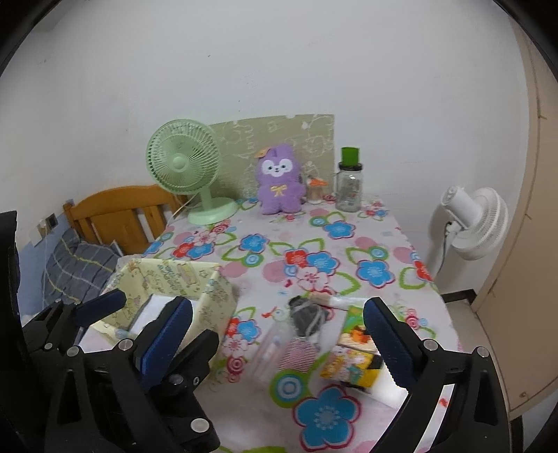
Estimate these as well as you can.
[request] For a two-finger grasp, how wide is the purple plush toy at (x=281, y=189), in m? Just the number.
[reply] 0.123
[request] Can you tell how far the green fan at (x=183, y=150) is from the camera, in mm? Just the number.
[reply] 476
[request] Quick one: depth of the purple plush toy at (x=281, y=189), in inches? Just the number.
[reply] 24.1
